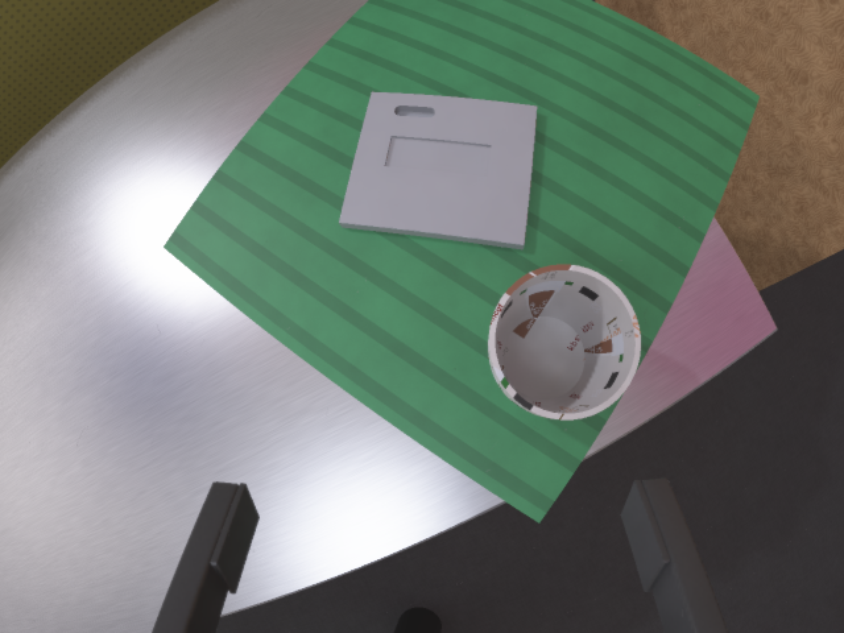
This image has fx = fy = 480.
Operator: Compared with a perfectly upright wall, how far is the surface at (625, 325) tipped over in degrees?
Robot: 1
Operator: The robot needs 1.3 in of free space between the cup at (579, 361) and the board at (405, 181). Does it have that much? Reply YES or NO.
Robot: YES
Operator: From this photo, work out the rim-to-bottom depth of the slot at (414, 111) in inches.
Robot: 0.3
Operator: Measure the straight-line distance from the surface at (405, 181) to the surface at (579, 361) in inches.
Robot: 7.4
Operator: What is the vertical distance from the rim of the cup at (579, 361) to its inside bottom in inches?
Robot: 3.4
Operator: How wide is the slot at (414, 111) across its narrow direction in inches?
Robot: 0.4
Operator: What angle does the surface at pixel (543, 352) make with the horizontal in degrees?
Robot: 0
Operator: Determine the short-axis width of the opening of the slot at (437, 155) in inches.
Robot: 1.1
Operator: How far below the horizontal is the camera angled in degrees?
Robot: 77
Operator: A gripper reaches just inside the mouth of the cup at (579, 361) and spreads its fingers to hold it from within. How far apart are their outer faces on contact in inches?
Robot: 3.0
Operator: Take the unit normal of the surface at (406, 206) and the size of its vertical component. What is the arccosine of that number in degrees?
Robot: 0
